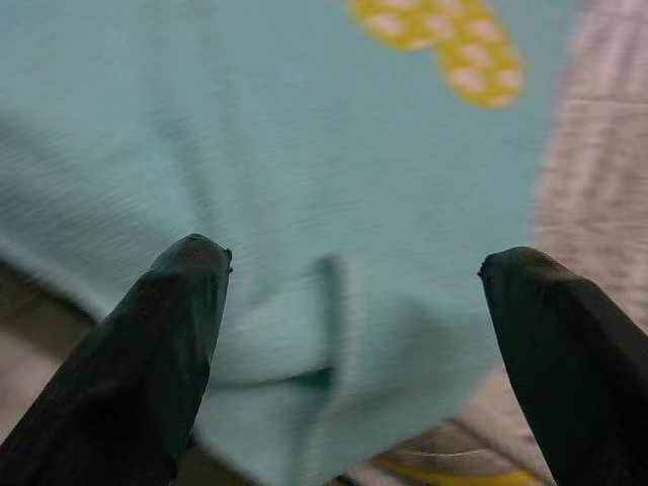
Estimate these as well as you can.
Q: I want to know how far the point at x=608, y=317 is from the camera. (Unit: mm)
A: It's 66 mm away.
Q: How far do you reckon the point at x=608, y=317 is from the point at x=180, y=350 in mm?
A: Somewhere around 70 mm.
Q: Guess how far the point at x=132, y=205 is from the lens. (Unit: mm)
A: I'd estimate 150 mm.
